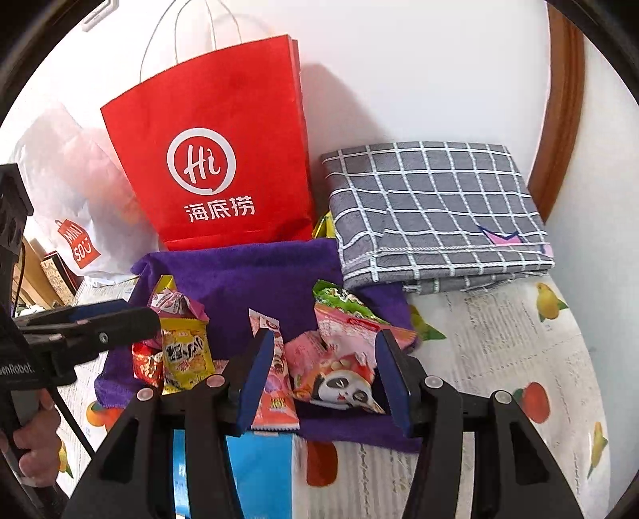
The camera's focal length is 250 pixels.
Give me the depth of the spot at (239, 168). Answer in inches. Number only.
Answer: 9.1
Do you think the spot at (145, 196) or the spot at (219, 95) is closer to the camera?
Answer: spot at (219, 95)
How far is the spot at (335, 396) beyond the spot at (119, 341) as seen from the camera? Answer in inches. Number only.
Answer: 2.5
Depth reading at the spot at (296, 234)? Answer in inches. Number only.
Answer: 12.2
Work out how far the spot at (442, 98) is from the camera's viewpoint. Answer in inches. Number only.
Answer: 10.7
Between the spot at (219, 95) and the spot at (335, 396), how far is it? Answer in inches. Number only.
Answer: 10.6
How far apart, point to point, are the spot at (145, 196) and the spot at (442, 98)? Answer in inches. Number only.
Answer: 17.3
